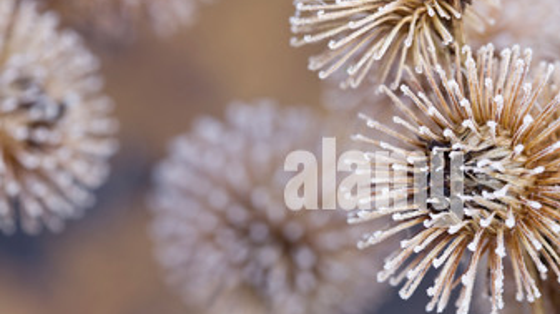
For this image, determine the depth of the spiky bur at (484, 178). Roughly is fine. Write numbers in words.
ten centimetres
